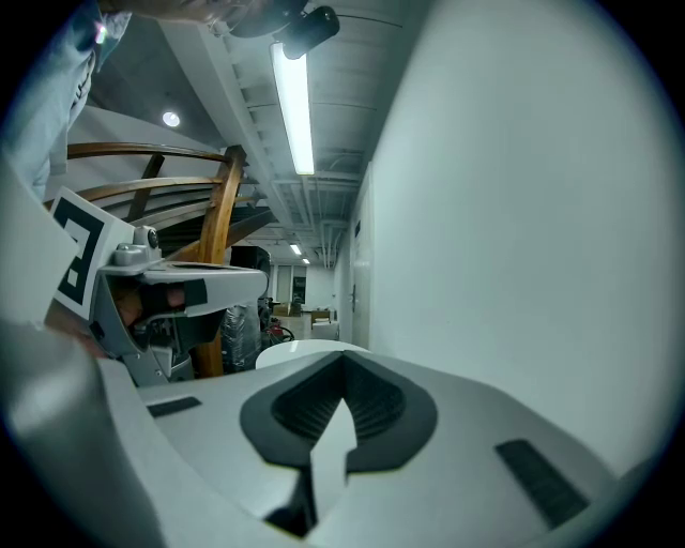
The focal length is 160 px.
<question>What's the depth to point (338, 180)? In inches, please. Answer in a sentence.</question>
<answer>The camera is 54.8 inches from point (338, 180).</answer>
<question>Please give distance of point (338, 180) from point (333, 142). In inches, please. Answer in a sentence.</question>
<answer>I get 14.5 inches.</answer>
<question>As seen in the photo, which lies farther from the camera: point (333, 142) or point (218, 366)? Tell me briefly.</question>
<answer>point (333, 142)</answer>
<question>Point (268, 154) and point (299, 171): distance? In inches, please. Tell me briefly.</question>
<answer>15.8 inches or so.</answer>
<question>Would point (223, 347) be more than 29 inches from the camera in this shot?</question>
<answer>Yes</answer>
